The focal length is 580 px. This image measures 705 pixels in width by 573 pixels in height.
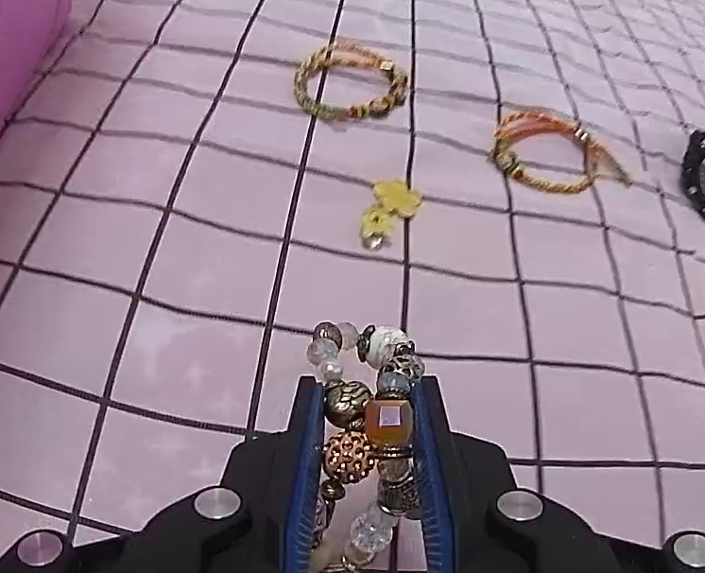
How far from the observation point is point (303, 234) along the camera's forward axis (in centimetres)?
22.4

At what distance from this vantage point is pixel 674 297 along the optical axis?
0.785 ft

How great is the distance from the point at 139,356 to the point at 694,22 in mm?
595

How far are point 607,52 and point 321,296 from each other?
1.030 ft

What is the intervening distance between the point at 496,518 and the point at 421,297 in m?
0.142

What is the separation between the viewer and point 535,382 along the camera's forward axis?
200 mm

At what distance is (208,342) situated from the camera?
0.189 metres

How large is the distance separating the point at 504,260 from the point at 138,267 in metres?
0.144

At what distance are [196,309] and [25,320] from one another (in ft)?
0.202

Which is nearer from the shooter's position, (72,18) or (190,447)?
(190,447)

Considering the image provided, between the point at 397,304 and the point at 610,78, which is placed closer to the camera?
the point at 397,304

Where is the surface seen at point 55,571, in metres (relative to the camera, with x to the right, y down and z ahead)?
(-0.040, 0.039, 0.064)

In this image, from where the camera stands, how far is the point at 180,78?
10.39 inches

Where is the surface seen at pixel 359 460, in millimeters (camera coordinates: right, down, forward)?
(1, 36, 117)

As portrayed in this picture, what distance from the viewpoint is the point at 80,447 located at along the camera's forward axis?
15.9cm

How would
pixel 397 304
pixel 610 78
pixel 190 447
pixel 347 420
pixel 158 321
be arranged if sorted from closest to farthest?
pixel 347 420
pixel 190 447
pixel 158 321
pixel 397 304
pixel 610 78

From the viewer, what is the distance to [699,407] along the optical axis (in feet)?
0.665

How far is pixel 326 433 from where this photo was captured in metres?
0.121

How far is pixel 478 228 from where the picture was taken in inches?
9.56

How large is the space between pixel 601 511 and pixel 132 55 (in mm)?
293

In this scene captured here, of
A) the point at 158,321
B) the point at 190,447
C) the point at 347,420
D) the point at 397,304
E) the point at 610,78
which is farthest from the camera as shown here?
the point at 610,78

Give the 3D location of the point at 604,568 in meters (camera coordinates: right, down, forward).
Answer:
(0.033, 0.039, 0.066)
